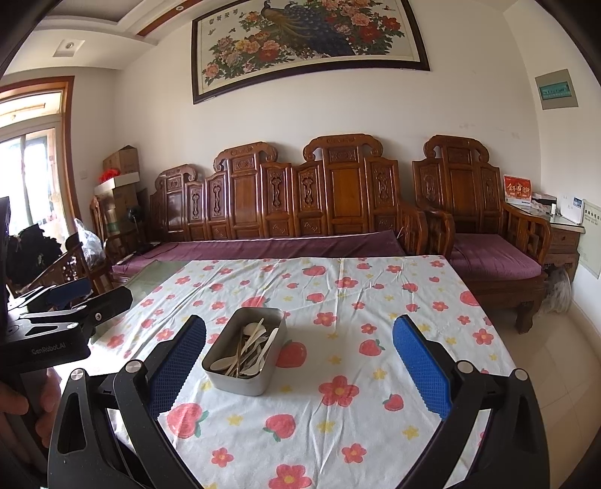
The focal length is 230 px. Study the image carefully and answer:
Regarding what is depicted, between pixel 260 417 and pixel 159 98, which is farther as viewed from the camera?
pixel 159 98

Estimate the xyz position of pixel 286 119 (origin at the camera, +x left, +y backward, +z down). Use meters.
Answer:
(0.089, -1.403, -0.920)

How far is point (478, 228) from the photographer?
3.915 ft

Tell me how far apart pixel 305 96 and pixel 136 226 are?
5.630 feet

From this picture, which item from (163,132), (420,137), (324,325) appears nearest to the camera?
(324,325)

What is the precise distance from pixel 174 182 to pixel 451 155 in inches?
84.40

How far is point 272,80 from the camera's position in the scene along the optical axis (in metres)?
1.30

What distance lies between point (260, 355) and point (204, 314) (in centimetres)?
25.9

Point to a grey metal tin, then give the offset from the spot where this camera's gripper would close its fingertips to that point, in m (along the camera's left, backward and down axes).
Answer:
(240, 382), offset (0.098, -0.205, 0.177)

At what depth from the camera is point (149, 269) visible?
0.96 meters

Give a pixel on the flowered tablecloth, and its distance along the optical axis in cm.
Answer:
[376, 301], 58.1 cm

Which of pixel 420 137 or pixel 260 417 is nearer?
pixel 260 417

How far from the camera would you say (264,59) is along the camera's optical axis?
1229mm

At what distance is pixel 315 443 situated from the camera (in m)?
0.26

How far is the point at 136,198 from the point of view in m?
1.76

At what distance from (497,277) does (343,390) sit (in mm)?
895

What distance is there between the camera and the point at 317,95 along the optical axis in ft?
4.24

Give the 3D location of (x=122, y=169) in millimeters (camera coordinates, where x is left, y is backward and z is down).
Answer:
(1677, -1612, -803)

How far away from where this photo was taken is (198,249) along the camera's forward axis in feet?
5.00
